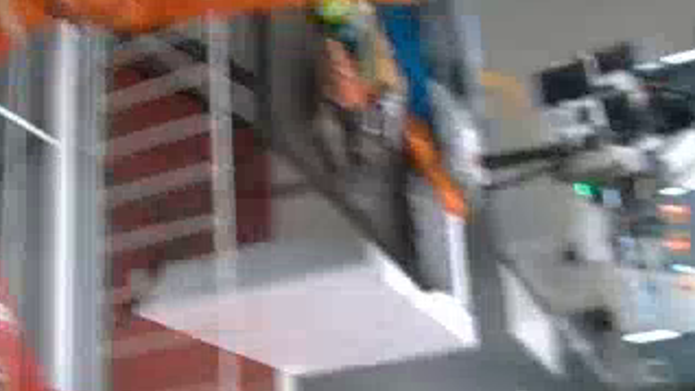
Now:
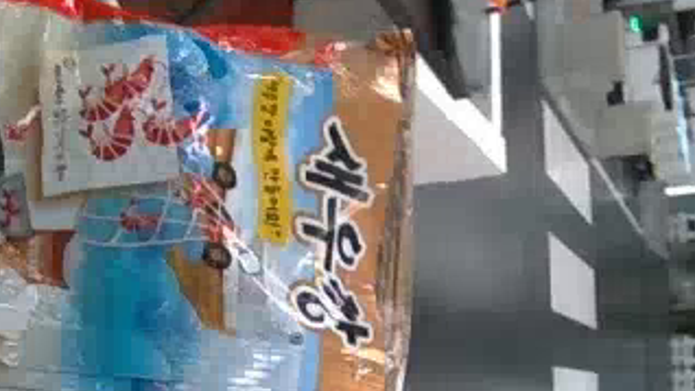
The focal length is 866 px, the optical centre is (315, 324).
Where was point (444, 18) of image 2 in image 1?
[409, 229]
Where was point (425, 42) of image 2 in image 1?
[395, 254]
